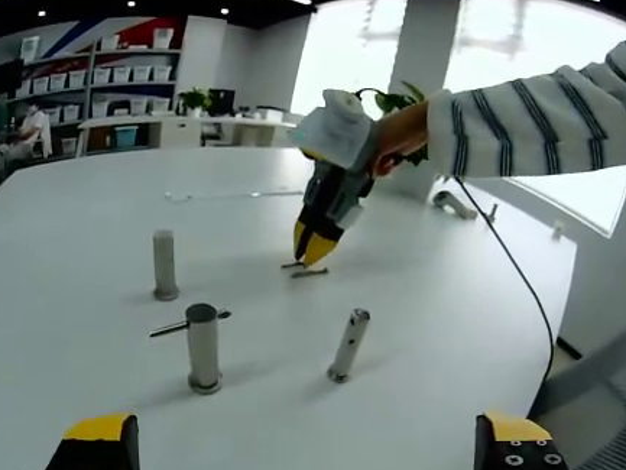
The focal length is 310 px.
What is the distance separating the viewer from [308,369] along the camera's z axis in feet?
0.735

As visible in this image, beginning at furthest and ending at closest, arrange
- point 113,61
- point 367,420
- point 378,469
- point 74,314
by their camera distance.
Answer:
point 113,61
point 74,314
point 367,420
point 378,469

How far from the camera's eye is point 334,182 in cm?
34.9

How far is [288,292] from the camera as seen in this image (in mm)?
316

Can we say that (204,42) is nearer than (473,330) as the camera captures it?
No

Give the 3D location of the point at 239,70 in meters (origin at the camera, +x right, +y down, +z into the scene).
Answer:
(-1.284, -3.076, 4.937)

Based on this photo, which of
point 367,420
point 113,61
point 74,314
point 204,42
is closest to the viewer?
point 367,420

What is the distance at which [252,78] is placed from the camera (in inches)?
194.71

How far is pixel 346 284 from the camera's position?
35.6cm

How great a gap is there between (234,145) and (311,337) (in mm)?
4061

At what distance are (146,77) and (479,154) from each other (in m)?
5.132

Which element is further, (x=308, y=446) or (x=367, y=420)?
(x=367, y=420)

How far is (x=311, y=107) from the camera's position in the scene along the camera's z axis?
392.1cm

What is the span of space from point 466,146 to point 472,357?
214 millimetres

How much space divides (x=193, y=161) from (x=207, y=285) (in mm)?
632

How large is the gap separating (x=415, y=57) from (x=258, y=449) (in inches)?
127.02

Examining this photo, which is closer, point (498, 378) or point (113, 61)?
point (498, 378)

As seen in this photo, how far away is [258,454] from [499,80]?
2.874m

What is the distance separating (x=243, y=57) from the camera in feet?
15.966

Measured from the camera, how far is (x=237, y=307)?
278 mm

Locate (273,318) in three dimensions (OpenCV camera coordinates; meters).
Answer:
(-0.036, 0.077, 0.273)

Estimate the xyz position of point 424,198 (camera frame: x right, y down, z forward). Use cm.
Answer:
(35.5, -12.4, 93.8)

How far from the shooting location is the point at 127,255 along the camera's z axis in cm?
32.0
